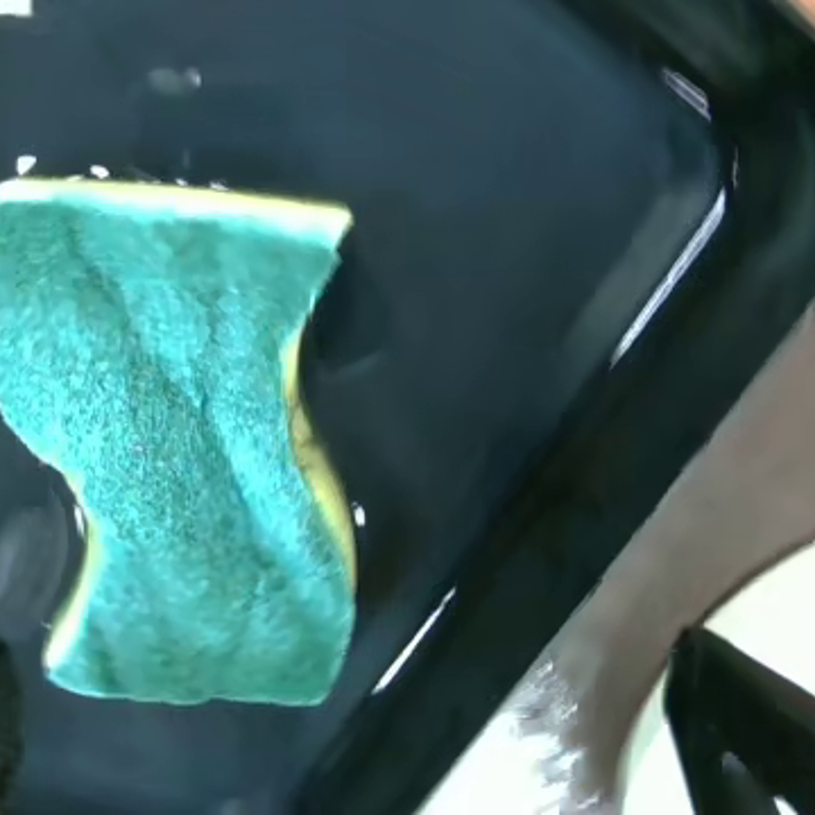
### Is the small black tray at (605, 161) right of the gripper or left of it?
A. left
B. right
B. right

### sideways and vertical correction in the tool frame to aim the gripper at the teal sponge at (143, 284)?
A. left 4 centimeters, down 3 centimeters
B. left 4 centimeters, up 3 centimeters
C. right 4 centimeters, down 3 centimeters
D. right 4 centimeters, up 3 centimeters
B. left 4 centimeters, up 3 centimeters

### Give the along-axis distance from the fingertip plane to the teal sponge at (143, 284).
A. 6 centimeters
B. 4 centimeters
A. 6 centimeters

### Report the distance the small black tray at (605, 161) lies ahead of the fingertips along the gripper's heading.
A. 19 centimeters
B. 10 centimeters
B. 10 centimeters

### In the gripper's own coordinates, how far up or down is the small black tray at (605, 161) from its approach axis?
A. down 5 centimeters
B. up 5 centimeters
B. up 5 centimeters

